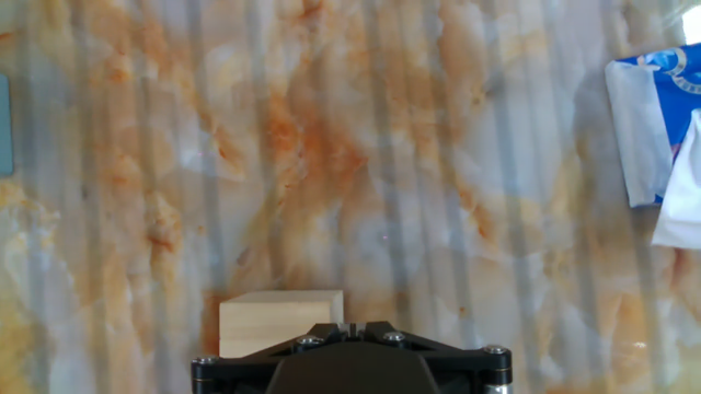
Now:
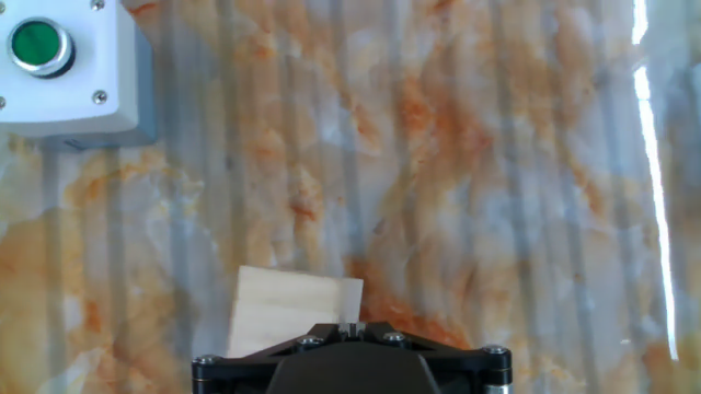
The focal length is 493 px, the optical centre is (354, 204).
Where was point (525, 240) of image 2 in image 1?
[402, 269]
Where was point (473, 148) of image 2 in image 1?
[345, 169]
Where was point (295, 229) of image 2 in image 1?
[151, 261]
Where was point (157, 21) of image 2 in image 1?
[16, 50]
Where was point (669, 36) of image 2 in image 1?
[583, 30]
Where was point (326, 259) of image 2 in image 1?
[185, 293]
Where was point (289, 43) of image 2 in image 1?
[145, 64]
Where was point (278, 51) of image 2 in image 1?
[134, 74]
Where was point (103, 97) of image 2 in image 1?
out of view
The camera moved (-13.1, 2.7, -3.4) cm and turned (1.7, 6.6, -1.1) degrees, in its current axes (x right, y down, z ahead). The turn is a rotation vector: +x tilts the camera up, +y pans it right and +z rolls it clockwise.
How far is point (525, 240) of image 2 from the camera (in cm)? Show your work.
In image 1: (402, 269)
Lens distortion: small
Corrected for the turn = (402, 269) rotated by (-1.7, -6.6, 1.1) degrees = (344, 284)
Shift in x = 344 - 525 = -181 px
Pixels from centre = 344 - 354 = -10 px
Depth = (focal length · move right - pixels from centre · move ahead) / shift = (493 · (-13.1) - (-10) · (-3.4)) / (-181) = (-6458.3 - 34) / (-181) = -6492.3 / (-181) = 35.9 cm
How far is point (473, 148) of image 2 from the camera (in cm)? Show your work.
In image 1: (345, 169)
Lens distortion: small
Corrected for the turn = (345, 169) rotated by (-1.7, -6.6, 1.1) degrees = (288, 183)
Shift in x = 288 - 473 = -185 px
Pixels from centre = 288 - 354 = -66 px
Depth = (focal length · move right - pixels from centre · move ahead) / shift = (493 · (-13.1) - (-66) · (-3.4)) / (-185) = (-6458.3 - 224.4) / (-185) = -6682.7 / (-185) = 36.1 cm
